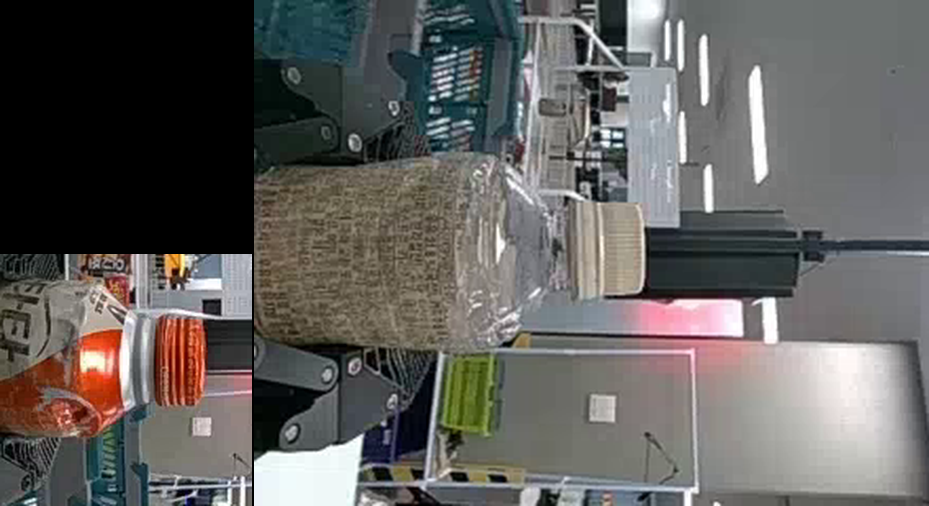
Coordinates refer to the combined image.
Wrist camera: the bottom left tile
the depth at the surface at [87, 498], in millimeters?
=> 343 millimeters
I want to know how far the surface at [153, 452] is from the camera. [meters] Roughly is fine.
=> 2.45 meters
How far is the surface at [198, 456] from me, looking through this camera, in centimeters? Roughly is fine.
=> 239 centimeters
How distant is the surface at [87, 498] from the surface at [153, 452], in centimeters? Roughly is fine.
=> 216 centimeters
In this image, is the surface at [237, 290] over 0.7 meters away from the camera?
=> yep
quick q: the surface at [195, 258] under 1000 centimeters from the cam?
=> yep
